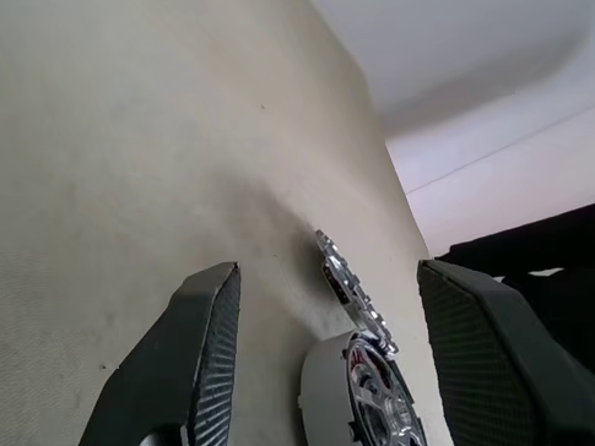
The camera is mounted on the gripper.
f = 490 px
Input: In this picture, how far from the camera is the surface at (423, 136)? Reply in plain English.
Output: In camera coordinates, the surface at (423, 136) has a depth of 39.1 inches.
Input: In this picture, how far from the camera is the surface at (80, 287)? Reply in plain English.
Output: In camera coordinates, the surface at (80, 287) has a depth of 5.6 inches.
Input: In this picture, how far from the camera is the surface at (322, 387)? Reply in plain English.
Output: In camera coordinates, the surface at (322, 387) has a depth of 8.4 inches.
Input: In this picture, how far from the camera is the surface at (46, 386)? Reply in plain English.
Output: In camera coordinates, the surface at (46, 386) has a depth of 4.7 inches.
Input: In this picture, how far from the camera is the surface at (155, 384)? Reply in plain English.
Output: In camera coordinates, the surface at (155, 384) has a depth of 2.5 inches.
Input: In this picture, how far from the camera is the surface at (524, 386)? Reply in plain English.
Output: In camera coordinates, the surface at (524, 386) has a depth of 2.5 inches.
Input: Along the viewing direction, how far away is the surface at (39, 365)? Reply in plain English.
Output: The surface at (39, 365) has a depth from the camera of 4.7 inches.
